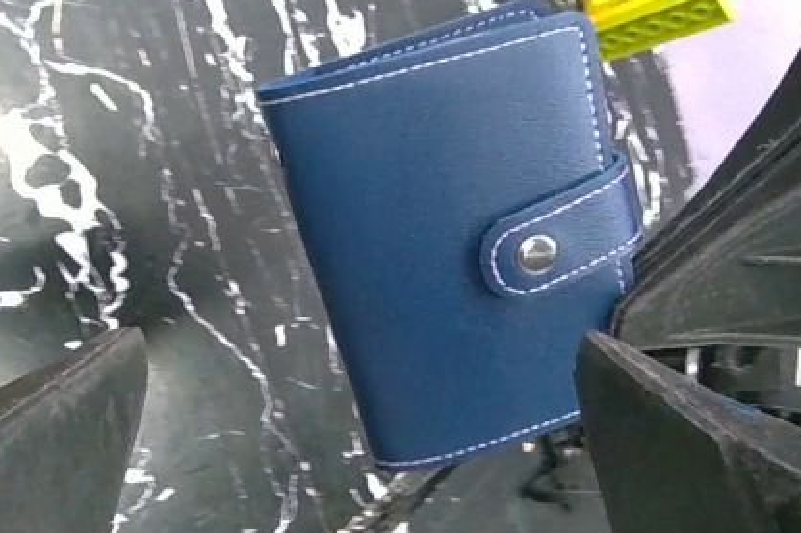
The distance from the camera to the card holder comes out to one hundred seventy-five millimetres.
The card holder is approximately seventy-eight millimetres in width.
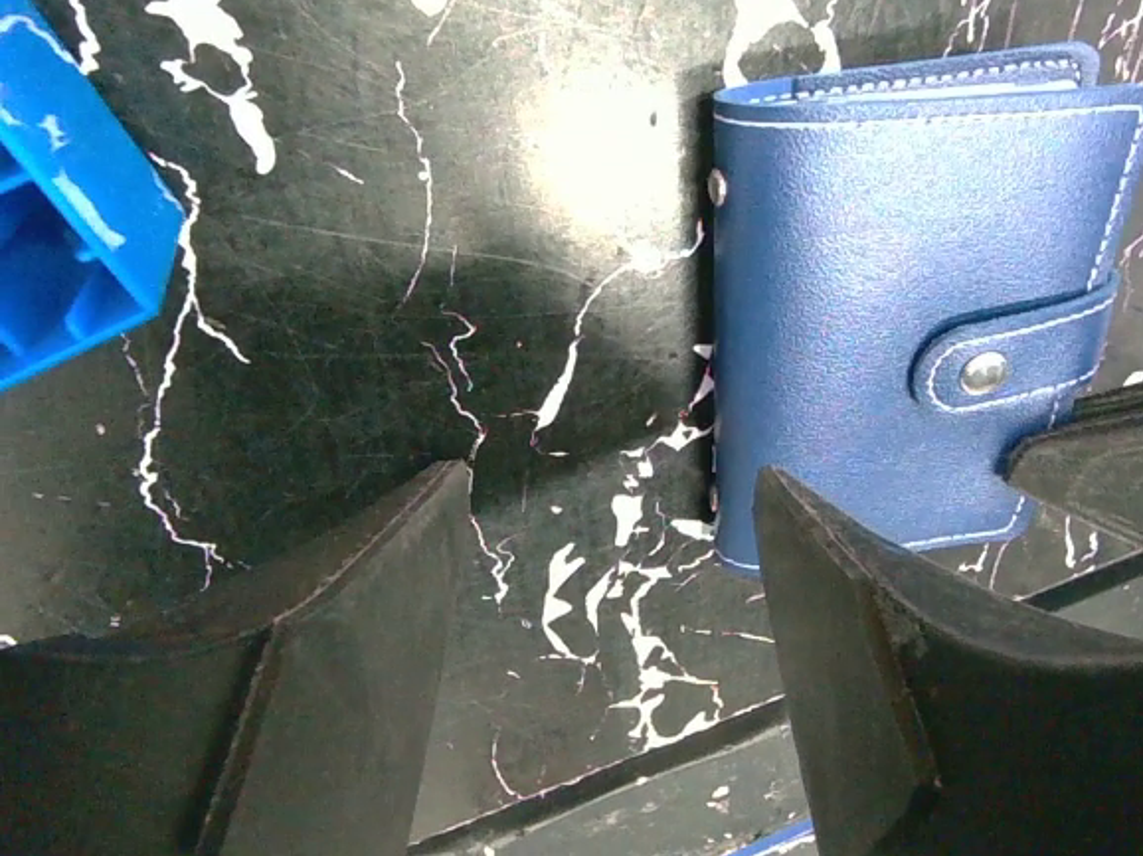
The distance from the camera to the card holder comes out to one hundred thirty-five millimetres.
